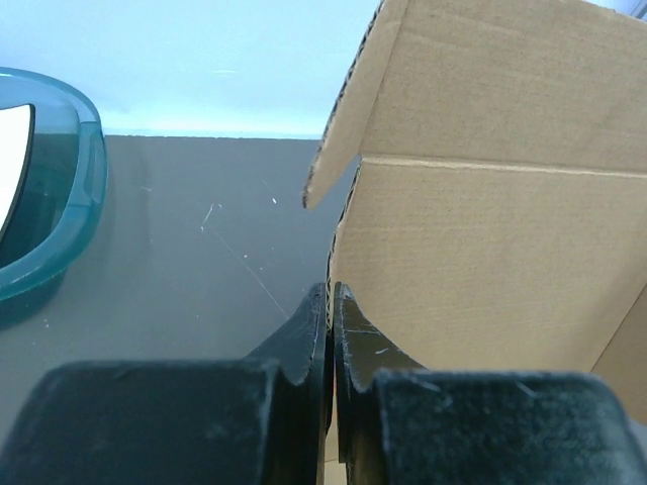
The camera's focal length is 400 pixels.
distance from camera to pixel (298, 247): 0.419 metres.
pixel (558, 82) ↔ pixel (222, 65) distance: 0.413 metres.
lens-to-pixel (604, 71) distance: 0.154 metres.
